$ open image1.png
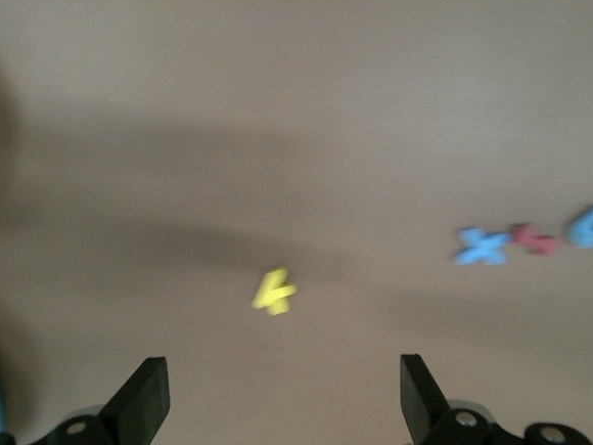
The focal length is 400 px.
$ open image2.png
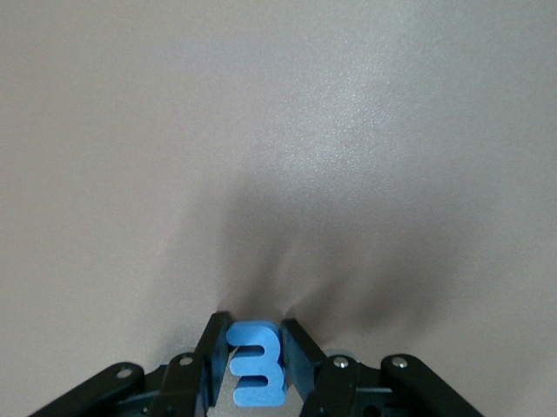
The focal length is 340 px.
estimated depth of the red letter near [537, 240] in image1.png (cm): 29.8
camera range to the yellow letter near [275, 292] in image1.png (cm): 31.6
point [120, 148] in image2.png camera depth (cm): 16.0
